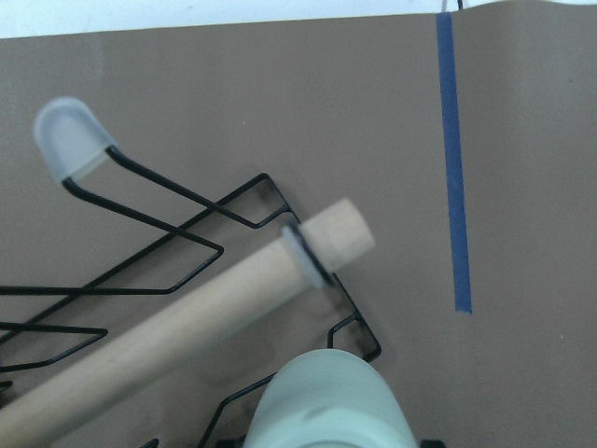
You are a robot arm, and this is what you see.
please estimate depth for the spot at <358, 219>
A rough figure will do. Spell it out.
Ten centimetres
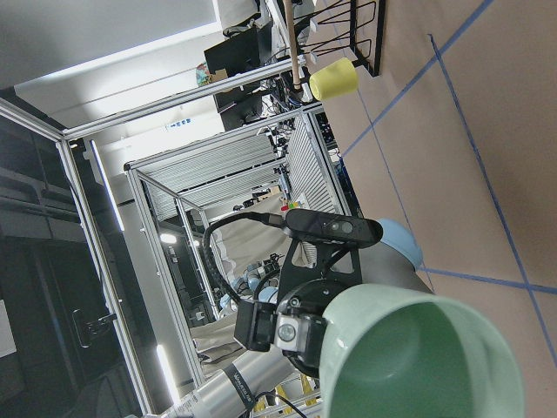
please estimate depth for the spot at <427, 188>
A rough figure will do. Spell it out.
Eighty-seven centimetres
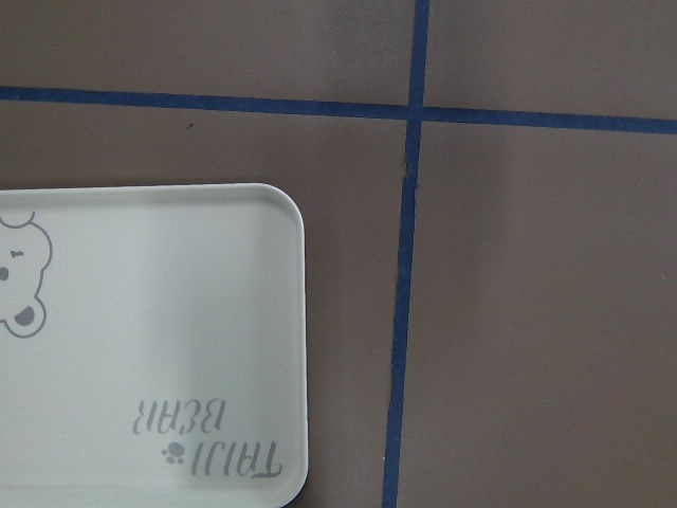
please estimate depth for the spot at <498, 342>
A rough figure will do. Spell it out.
Thirty-four centimetres
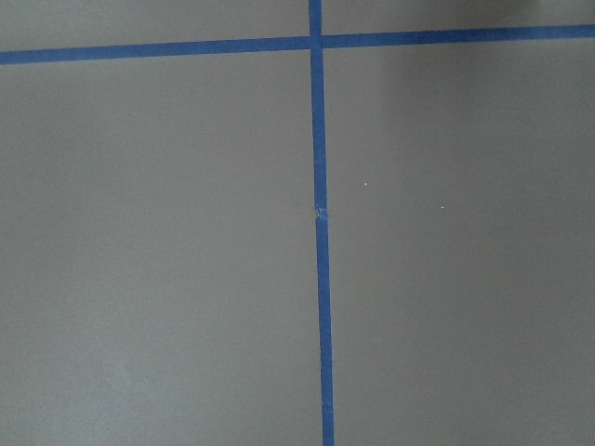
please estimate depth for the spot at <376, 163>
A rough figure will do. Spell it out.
Thirty-five centimetres
